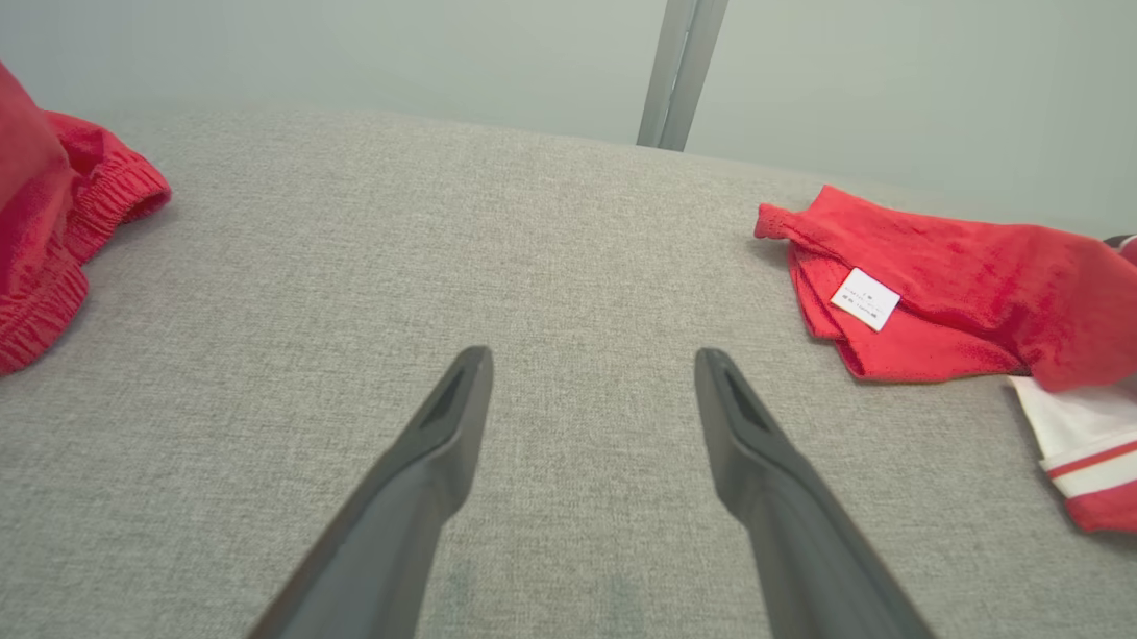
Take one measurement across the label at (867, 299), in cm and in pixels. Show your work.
Real span ≈ 2.7 cm
Edges: (842, 284), (890, 314)
Span in the image = √((890 - 842)² + (314 - 284)²) = 57 px
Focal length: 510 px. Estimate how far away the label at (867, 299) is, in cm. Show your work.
Depth = focal length × real span / span in the image = 510 × 2.7 / 57 = 24.2 cm
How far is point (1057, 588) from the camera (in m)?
0.170
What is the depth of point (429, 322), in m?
0.213
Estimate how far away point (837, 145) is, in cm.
73.8
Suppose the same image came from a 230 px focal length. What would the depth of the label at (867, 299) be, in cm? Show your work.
Depth = focal length × real span / span in the image = 230 × 2.7 / 57 = 10.9 cm
